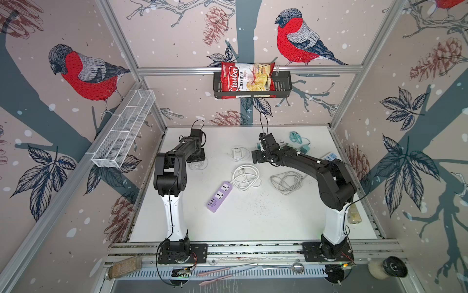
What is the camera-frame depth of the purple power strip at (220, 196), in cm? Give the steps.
Actual size ≈ 17.2 cm
Opposite edges: (210, 211), (229, 182)
Size in the image = √((229 − 210)² + (211 − 182)²) = 35 px
Focal length ≈ 180 px
Distance = focal length × actual size / size in the image = 180 × 17.2 / 35 = 88.5 cm
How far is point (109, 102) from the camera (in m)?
0.784
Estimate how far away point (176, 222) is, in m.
0.616
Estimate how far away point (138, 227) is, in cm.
82.7
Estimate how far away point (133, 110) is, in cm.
88.9
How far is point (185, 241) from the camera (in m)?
0.665
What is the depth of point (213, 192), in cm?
92.0
